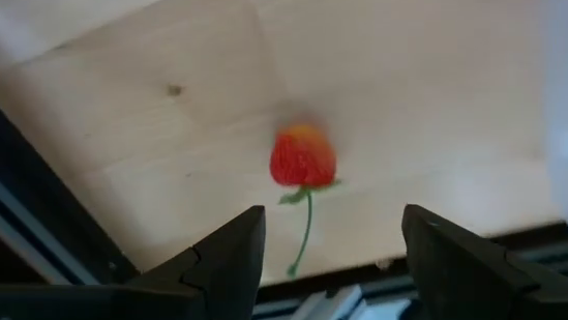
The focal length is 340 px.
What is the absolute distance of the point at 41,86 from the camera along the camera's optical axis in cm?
13.0

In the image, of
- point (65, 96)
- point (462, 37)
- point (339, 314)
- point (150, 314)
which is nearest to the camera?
point (150, 314)

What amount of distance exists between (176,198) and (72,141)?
0.158 ft

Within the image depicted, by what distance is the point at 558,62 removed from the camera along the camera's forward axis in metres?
0.110

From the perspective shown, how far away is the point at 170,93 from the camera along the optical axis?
12.7cm

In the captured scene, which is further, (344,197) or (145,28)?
(344,197)

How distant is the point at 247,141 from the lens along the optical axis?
0.136 m

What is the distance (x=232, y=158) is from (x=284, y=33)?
2.17 inches

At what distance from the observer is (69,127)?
139 mm

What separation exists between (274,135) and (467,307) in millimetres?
90

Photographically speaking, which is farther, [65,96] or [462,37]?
[65,96]

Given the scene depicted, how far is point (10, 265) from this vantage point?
6.53 inches

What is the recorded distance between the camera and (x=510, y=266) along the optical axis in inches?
2.44

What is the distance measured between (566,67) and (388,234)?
87 millimetres

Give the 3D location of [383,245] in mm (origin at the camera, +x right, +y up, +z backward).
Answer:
(48, -42, -161)

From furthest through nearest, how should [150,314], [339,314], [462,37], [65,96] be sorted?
[339,314] > [65,96] > [462,37] > [150,314]

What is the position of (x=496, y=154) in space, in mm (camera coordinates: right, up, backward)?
(84, 2, -130)

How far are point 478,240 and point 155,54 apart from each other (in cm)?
11.5

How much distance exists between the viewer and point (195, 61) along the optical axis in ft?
0.394

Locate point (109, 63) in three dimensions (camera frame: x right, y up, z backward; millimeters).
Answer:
(-63, 35, -123)

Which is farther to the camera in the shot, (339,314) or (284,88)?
(339,314)

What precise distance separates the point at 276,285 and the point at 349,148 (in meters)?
0.093

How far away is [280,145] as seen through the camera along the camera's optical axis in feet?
0.414
